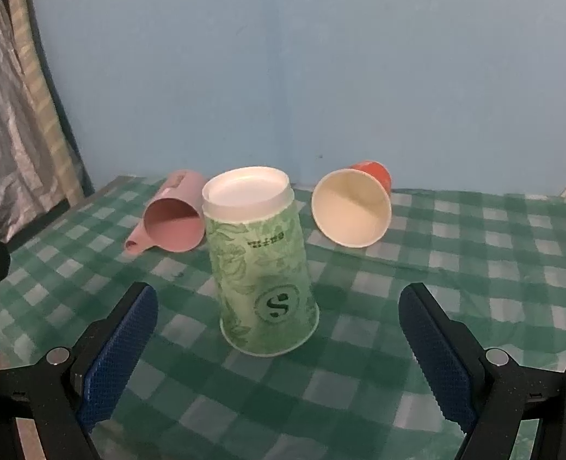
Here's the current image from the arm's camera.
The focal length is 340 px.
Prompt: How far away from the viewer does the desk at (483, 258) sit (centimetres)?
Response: 31.9 centimetres or so.

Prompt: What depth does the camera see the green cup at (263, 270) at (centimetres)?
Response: Close to 21.8 centimetres.

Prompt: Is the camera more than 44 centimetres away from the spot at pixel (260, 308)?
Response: Nope

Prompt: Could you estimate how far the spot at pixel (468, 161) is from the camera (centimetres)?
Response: The camera is 40.6 centimetres from the spot at pixel (468, 161).

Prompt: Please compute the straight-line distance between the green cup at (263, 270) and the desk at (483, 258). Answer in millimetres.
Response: I get 252 millimetres.

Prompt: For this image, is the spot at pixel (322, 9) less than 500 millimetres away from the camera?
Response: Yep

